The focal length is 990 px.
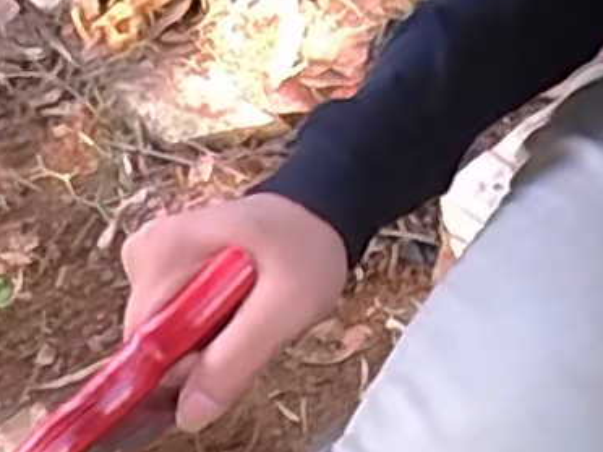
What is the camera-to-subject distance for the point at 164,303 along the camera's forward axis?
37.3cm

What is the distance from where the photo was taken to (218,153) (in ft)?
3.056

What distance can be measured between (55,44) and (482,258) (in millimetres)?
820

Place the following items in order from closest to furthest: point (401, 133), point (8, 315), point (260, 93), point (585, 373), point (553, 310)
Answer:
point (585, 373) < point (553, 310) < point (401, 133) < point (8, 315) < point (260, 93)

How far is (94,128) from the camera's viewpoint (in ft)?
3.269

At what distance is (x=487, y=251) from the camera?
0.392 meters

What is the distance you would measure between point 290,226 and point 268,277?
0.029m

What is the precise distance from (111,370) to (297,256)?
0.083 meters

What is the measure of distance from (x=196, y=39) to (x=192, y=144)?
0.162 meters

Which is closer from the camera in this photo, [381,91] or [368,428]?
[368,428]

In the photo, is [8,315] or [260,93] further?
[260,93]

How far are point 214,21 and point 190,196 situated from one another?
0.240m

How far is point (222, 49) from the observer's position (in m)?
1.043

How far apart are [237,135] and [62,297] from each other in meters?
0.227

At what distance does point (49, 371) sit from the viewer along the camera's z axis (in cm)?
78.5

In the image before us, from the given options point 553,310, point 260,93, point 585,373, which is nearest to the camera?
point 585,373

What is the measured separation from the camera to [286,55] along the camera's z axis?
3.276ft

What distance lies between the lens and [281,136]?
93.5 cm

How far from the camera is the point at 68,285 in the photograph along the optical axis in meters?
0.858

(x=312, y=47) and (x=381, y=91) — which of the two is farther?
(x=312, y=47)

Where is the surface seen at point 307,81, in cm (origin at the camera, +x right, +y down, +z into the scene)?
(0.5, -14.0, 96.6)

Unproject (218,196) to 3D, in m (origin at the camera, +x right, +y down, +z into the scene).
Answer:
(-0.078, -0.027, 0.918)

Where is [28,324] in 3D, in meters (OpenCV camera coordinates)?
(-0.232, 0.085, 0.826)
